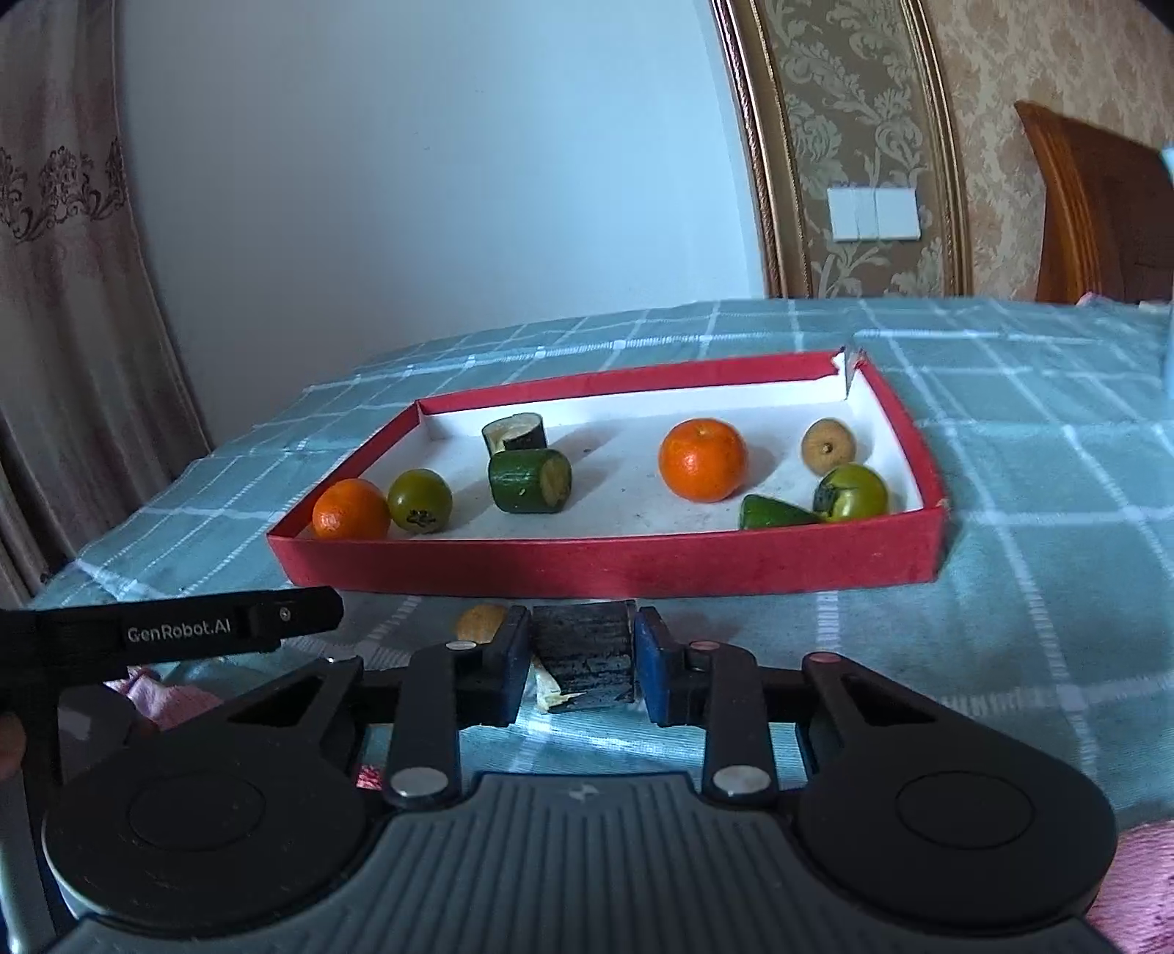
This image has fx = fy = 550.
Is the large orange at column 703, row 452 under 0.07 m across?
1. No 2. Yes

2.

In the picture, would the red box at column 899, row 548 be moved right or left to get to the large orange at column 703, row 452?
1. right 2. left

2.

